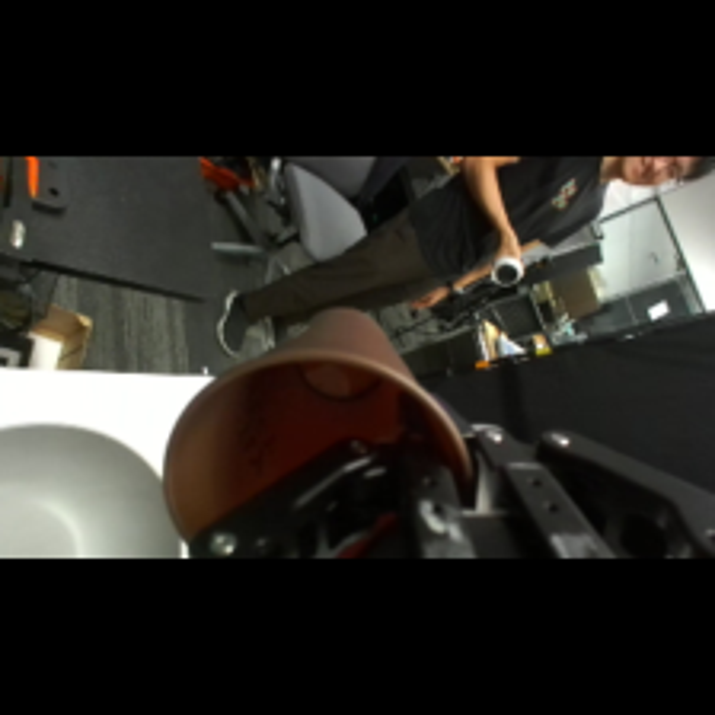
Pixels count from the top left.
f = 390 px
what depth is the bowl located at (65, 486) at
Give it in m. Just the number.
=> 0.27
How much depth separates pixel (119, 416) from pixel (119, 336) (m)? Just the number.
=> 1.01
Check: pixel (461, 202) nearer than 0.89m to camera?
=> no
Estimate the distance from the camera to pixel (263, 269). Give it in m. Just the number.
=> 2.02
